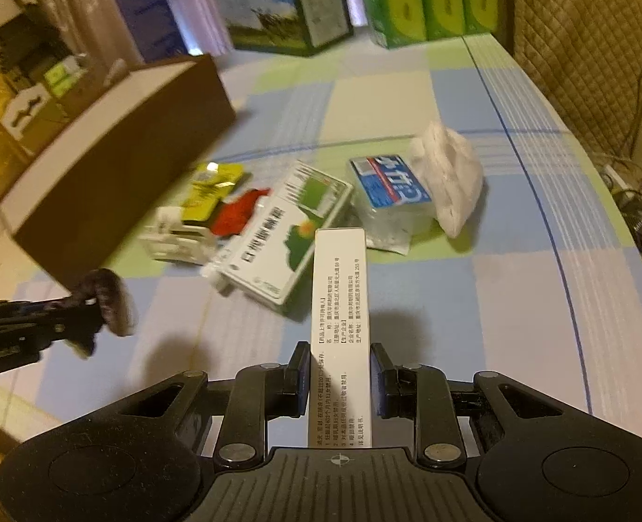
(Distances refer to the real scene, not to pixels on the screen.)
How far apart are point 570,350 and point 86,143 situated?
71.9cm

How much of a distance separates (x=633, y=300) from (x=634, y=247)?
0.195 ft

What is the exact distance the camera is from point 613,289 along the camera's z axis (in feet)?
0.682

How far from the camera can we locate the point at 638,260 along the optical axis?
213 millimetres

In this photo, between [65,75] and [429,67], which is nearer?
[429,67]

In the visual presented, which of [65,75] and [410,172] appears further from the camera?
[65,75]

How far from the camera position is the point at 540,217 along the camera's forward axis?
10.49 inches

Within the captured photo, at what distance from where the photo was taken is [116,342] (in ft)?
0.981

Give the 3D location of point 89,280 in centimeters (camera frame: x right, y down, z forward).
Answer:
(-15.7, 1.2, 20.0)

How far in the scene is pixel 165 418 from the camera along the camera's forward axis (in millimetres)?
66

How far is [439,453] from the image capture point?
5.6cm

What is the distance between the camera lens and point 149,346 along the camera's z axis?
287 mm

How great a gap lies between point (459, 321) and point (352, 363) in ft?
0.443

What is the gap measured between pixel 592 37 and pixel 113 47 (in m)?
2.058

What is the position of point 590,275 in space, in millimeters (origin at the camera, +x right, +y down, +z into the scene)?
(217, 11, 222)

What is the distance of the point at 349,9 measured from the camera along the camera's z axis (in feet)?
1.859

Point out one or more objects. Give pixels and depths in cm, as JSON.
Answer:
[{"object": "long white medicine box", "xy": [339, 299], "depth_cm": 14.6}, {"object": "blue-labelled tissue pack", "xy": [390, 185], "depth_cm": 27.5}, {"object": "white cloth", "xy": [451, 175], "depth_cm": 23.8}]

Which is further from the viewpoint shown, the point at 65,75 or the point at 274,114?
the point at 65,75
